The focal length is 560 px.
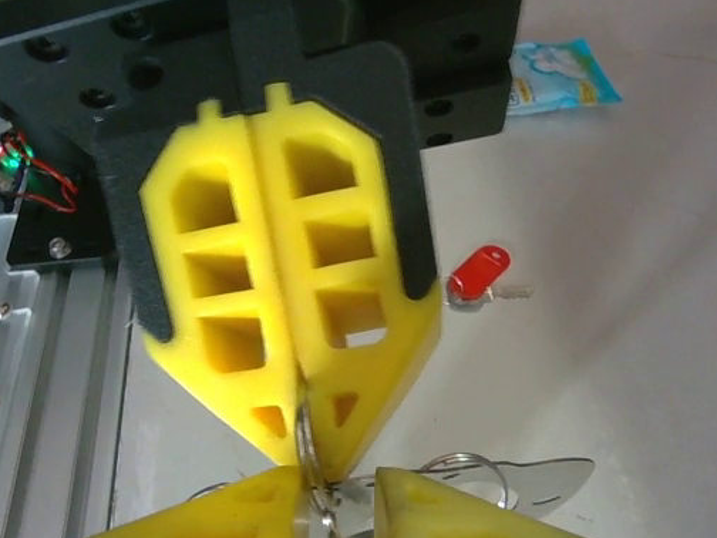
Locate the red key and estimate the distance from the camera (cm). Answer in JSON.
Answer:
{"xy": [481, 272], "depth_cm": 34.9}

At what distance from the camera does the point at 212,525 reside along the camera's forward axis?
0.07m

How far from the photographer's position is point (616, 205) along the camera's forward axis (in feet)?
1.28

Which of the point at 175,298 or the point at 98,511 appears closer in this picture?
the point at 175,298

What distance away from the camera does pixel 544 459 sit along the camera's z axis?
0.930ft

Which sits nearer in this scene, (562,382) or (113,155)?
(113,155)

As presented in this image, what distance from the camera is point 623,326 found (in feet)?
1.09

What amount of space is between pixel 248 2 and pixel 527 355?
271 millimetres

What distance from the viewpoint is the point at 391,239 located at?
3.47 inches

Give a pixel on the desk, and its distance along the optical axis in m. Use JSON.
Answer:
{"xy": [653, 236], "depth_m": 0.374}

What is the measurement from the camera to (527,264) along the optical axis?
359 millimetres

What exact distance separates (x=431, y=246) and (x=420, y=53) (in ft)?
0.16

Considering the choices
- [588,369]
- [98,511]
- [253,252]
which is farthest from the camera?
[588,369]

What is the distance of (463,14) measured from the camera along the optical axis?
0.11 metres

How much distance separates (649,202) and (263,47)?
37.3 centimetres

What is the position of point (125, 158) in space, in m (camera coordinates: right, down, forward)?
(-0.038, -0.018, 0.091)

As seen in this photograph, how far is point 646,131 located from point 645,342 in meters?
0.19

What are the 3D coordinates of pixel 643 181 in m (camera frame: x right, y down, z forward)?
(0.202, -0.062, 0.406)

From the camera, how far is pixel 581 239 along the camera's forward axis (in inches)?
14.64
